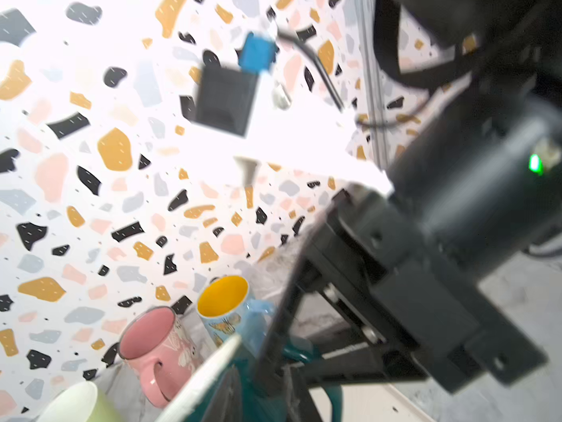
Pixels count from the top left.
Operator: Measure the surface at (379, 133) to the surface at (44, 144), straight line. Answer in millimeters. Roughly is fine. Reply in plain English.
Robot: roughly 760 millimetres
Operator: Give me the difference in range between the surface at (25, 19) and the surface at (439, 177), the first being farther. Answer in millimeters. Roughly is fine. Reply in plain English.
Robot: My estimate is 274 millimetres.
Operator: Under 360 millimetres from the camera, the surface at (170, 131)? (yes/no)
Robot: No
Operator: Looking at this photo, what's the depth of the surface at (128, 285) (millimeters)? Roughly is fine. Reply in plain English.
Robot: Roughly 507 millimetres.
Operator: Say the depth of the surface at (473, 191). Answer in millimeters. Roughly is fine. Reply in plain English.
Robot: Estimated at 95 millimetres.
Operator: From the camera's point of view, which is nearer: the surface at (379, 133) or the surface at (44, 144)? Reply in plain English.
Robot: The surface at (44, 144), by the look of it.
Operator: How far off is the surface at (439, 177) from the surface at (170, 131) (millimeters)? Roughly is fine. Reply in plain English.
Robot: 502 millimetres or so.
